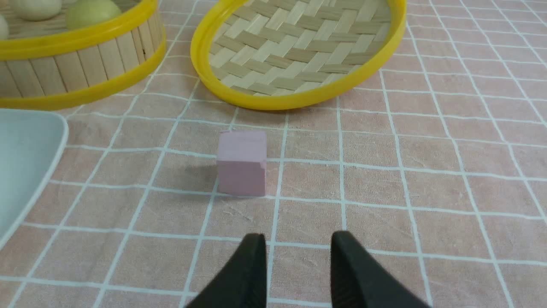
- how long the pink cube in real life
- Estimated 0.047 metres.
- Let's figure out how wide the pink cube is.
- Probably around 0.033 metres.
